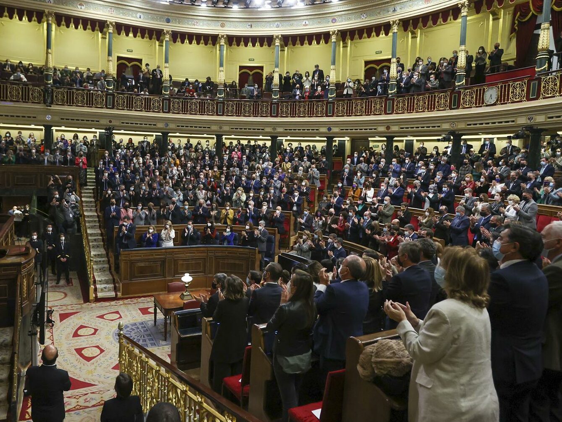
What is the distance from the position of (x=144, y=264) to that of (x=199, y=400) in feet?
29.0

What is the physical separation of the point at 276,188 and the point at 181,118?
8146mm

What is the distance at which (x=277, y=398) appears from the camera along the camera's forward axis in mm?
3985

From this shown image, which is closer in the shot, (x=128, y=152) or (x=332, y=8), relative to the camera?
(x=128, y=152)

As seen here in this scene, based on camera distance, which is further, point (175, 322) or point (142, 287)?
point (142, 287)

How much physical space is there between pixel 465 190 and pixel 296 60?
55.6 feet

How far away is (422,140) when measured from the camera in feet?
66.2

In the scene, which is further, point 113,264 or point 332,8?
point 332,8

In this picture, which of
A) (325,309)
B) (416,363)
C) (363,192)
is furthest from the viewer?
(363,192)

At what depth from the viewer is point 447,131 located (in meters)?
16.4

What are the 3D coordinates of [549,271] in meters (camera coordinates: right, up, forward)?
(1.64, -0.37, 2.76)

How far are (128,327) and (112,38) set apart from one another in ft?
57.9

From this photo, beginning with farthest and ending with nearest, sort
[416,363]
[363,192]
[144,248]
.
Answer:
[363,192] → [144,248] → [416,363]

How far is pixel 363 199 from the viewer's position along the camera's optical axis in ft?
46.6

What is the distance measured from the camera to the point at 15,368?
5.28m

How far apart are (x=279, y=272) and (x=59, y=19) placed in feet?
70.5

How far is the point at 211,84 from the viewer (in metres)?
22.6

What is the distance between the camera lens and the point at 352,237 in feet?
37.9

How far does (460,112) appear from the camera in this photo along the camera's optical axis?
1573 cm

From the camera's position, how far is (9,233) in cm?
913

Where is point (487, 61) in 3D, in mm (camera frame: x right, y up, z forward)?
(8292, 6012, 18056)

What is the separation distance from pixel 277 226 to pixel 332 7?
13.0m

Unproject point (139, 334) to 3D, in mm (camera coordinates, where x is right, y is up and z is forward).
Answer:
(-2877, -2513, 8912)
